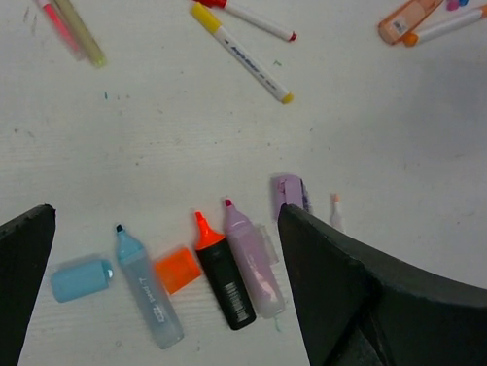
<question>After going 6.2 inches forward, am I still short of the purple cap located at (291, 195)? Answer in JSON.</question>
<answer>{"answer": false}</answer>
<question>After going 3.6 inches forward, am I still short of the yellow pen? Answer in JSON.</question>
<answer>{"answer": true}</answer>
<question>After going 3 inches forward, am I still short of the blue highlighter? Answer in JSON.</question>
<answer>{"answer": false}</answer>
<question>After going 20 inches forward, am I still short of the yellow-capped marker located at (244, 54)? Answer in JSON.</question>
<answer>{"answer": false}</answer>
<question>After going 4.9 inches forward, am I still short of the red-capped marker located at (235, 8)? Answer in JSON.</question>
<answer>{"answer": true}</answer>
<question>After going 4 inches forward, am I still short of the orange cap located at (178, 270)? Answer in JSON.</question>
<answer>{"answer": false}</answer>
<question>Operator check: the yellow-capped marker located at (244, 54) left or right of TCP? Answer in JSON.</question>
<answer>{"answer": "right"}</answer>
